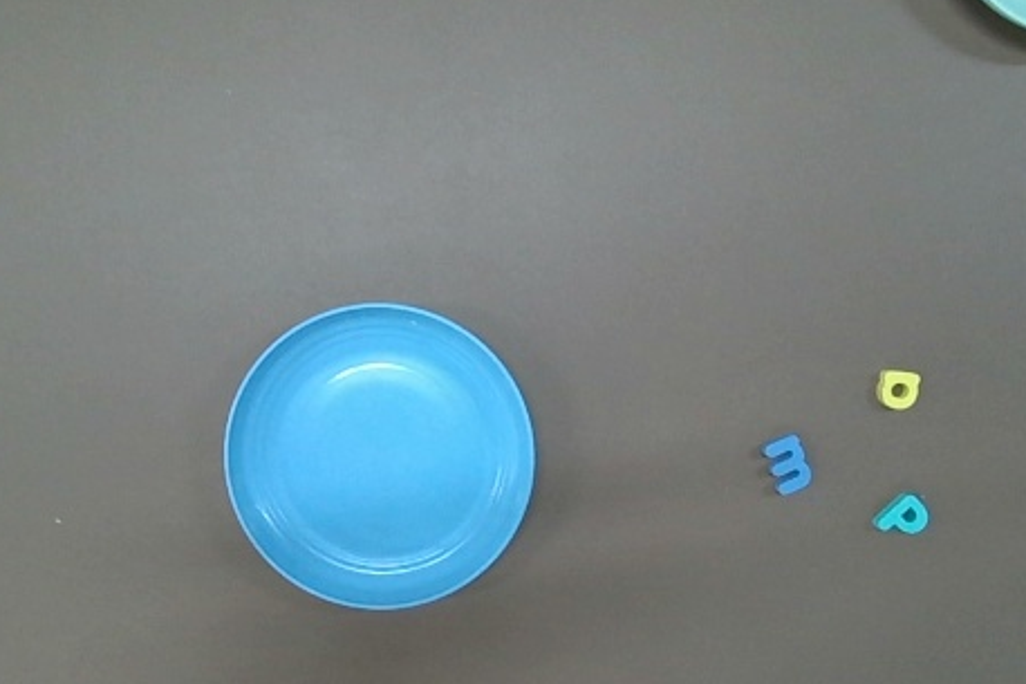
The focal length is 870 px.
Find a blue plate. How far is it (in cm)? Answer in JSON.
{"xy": [377, 431], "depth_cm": 56.9}
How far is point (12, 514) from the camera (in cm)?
57.9
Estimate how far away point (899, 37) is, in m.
0.547
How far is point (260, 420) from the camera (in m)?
0.560
